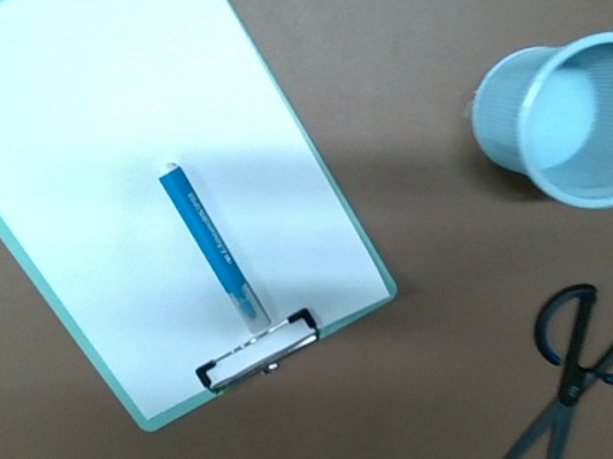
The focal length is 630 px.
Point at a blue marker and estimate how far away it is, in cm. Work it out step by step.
Location: (176, 182)
Endpoints: (167, 169), (261, 329)
Size in the image = √((261 − 167)² + (329 − 169)²) = 186 px
Physical size ≈ 13.1 cm
Distance = focal length × physical size ÷ size in the image = 630 × 13.1 ÷ 186 = 44.4 cm
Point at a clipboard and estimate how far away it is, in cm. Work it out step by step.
Location: (112, 68)
Endpoints: (22, 265), (278, 88)
Size in the image = √((278 − 22)² + (265 − 88)²) = 311 px
Physical size ≈ 22.0 cm
Distance = focal length × physical size ÷ size in the image = 630 × 22.0 ÷ 311 = 44.6 cm
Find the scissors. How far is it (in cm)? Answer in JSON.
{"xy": [576, 379], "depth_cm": 45.8}
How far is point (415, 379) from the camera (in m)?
0.47
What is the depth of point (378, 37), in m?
0.40
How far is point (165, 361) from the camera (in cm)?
46.2
